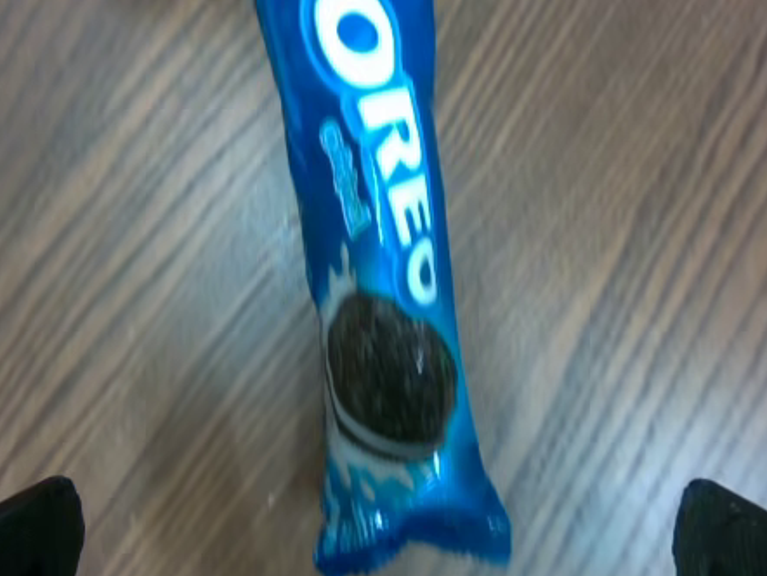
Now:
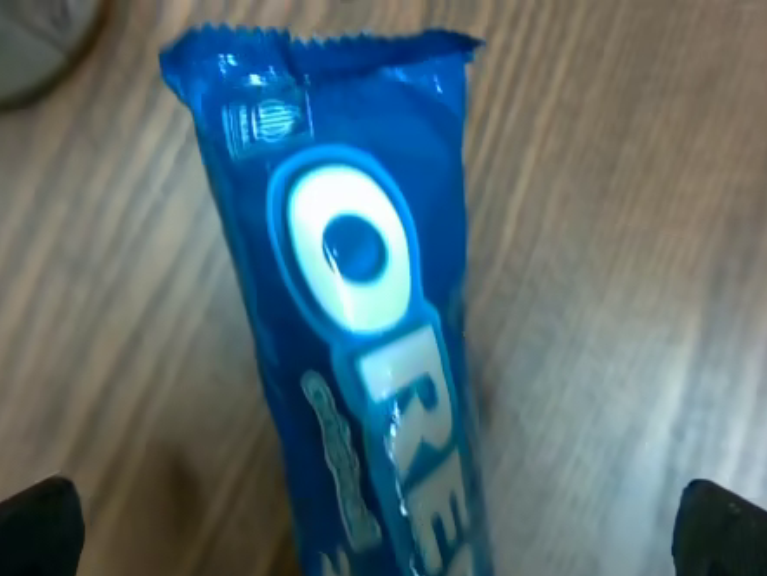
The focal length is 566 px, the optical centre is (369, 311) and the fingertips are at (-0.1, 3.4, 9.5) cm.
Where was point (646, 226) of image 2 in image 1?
[604, 159]
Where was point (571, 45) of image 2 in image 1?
[574, 18]
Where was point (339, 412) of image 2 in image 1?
[344, 141]
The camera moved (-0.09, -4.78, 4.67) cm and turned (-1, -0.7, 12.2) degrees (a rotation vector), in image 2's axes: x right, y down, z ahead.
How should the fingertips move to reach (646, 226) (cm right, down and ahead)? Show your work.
Same point in image 1: (604, 159)
Lens distortion: small
Without the rotation = (604, 159) rotated by (1, 0.7, -12.2) degrees = (574, 100)
Disparity in y = 100 - 226 = -126 px
Pixels from centre = 100 - 311 = -211 px
Depth = (focal length * move down - pixels from centre * move ahead) / disparity = (566 * (-4.78) - (-211) * 4.67) / (-126) = (-2705.48 - (-985.37)) / (-126) = -1720.11 / (-126) = 13.7 cm
Right of the camera = (x - centre x) * depth / focal length = (646 - 369) * 13.7 / 566 = 6.7 cm
Down from the camera = (y - centre y) * depth / focal length = (226 - 311) * 13.7 / 566 = -2.1 cm
From the fingertips = (right, down, depth) - fingertips = (6.7, -2.1, 13.7) - (-0.1, 3.4, 9.5) = (6.8, -5.5, 4.2) cm
Would closing now pinch that exact spot? no
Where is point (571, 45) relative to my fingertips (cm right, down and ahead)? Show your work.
Same point in image 1: (574, 18)
Lens distortion: small
Without the rotation = (574, 18) rotated by (1, 0.7, -12.2) degrees = (515, -34)
Disparity in y = -34 - 45 = -79 px
Pixels from centre = -34 - 311 = -345 px
Depth = (focal length * move down - pixels from centre * move ahead) / disparity = (566 * (-4.78) - (-345) * 4.67) / (-79) = (-2705.48 - (-1611.15)) / (-79) = -1094.33 / (-79) = 13.9 cm
Right of the camera = (x - centre x) * depth / focal length = (571 - 369) * 13.9 / 566 = 5.0 cm
Down from the camera = (y - centre y) * depth / focal length = (45 - 311) * 13.9 / 566 = -6.5 cm
From the fingertips = (right, down, depth) - fingertips = (5.0, -6.5, 13.9) - (-0.1, 3.4, 9.5) = (5.1, -9.9, 4.4) cm
Would closing now pinch that exact spot? no
